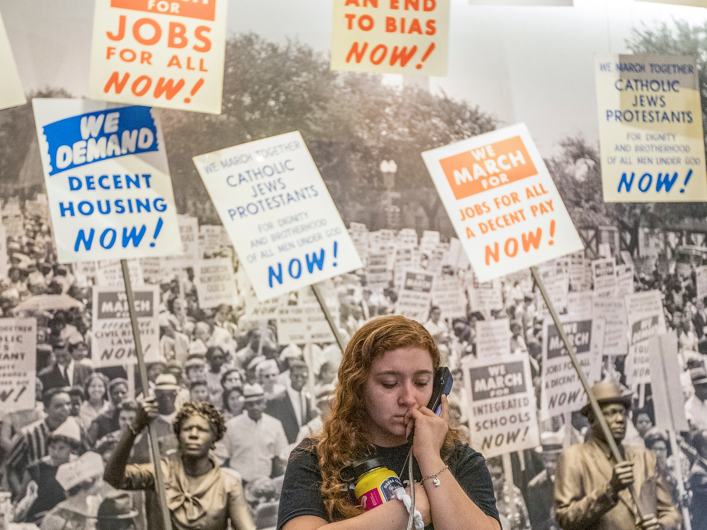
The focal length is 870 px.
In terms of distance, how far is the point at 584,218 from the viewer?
473cm

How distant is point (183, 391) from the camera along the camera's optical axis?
13.2ft

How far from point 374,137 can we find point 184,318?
1.36 meters

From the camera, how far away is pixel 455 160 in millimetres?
3838

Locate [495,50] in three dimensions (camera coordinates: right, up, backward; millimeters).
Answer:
(779, 1173, -4814)

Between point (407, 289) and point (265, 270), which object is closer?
point (265, 270)

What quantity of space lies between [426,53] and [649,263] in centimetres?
190

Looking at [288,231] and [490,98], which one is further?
[490,98]

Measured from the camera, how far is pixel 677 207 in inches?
190

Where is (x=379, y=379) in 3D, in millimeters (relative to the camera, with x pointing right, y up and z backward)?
(49, -221, -1680)

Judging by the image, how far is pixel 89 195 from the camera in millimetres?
3458

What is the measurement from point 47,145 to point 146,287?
0.90m

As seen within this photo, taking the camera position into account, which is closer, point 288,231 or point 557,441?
point 288,231

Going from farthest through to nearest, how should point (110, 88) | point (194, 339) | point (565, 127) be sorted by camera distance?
1. point (565, 127)
2. point (194, 339)
3. point (110, 88)

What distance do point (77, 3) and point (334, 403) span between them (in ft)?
10.7

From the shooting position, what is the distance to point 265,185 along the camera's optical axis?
3.71 metres

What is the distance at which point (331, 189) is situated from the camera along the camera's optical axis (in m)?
4.42

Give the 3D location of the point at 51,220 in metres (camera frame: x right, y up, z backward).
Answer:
(-1.37, 0.20, -4.00)

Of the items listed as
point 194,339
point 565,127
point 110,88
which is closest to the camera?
point 110,88

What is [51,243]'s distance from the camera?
401 centimetres

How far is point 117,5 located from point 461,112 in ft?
6.41

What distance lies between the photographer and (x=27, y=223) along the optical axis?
157 inches

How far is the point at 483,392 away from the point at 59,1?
283cm
